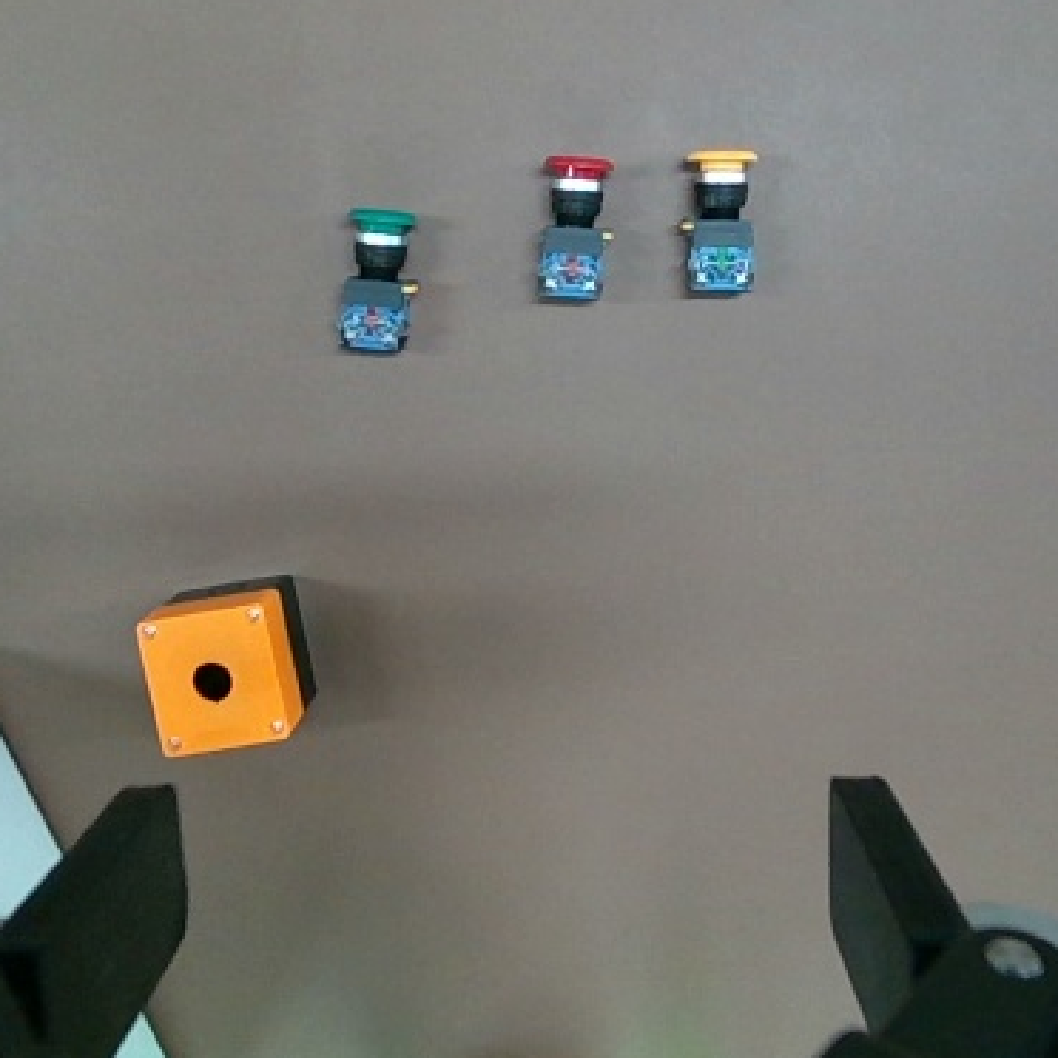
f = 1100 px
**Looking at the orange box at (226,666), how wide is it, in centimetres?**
8.7

